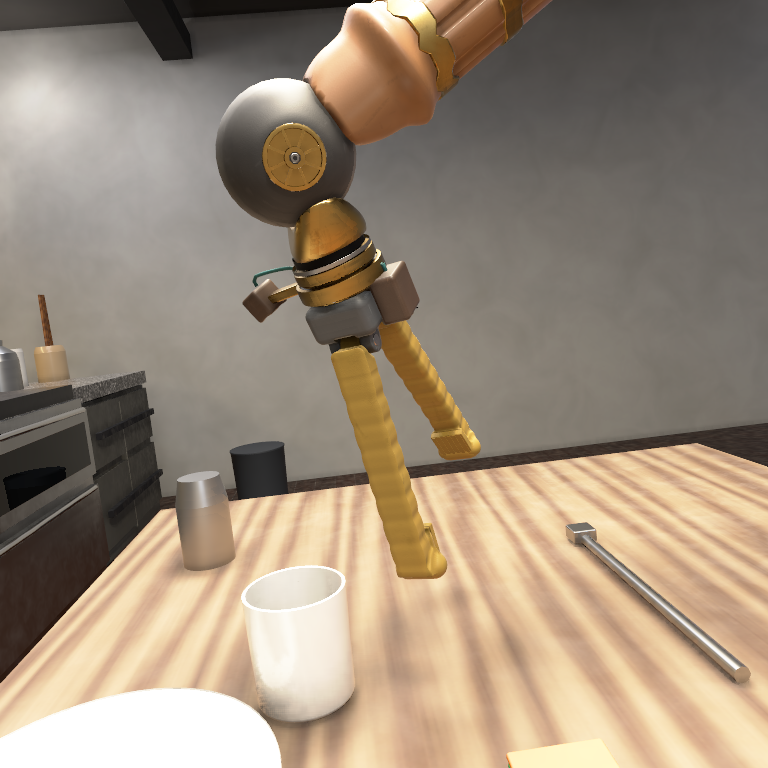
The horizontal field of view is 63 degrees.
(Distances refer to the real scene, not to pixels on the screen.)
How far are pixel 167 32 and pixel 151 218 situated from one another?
1.144 meters

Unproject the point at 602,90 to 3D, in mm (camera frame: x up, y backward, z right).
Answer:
(2085, -4406, 1552)

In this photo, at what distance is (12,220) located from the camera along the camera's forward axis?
4.176m

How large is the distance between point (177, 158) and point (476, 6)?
429.8 cm

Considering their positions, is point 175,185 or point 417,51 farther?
point 175,185

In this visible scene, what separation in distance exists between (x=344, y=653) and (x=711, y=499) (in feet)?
2.101

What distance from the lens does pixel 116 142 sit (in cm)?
418.0

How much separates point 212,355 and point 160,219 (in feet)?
3.243

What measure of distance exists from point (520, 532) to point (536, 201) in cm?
400.9

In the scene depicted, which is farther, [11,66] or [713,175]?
[713,175]

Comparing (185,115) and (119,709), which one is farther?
(185,115)

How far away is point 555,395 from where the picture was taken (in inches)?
181.05

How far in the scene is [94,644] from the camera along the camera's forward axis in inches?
25.75

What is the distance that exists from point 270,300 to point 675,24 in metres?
5.101

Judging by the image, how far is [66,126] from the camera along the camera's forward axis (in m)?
4.145

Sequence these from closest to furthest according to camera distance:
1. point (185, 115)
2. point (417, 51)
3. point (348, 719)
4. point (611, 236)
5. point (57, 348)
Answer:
point (417, 51), point (348, 719), point (57, 348), point (185, 115), point (611, 236)

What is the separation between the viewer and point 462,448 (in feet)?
1.998

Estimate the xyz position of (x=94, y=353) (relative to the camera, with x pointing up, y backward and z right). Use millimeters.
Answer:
(212, -4304, -2008)

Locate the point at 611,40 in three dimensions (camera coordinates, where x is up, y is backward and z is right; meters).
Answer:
(2.423, -4.377, 1.605)

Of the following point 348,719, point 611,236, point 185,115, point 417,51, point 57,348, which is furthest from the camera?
point 611,236

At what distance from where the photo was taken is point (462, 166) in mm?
4380

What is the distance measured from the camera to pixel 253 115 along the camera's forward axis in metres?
0.382

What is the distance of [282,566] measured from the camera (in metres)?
0.813
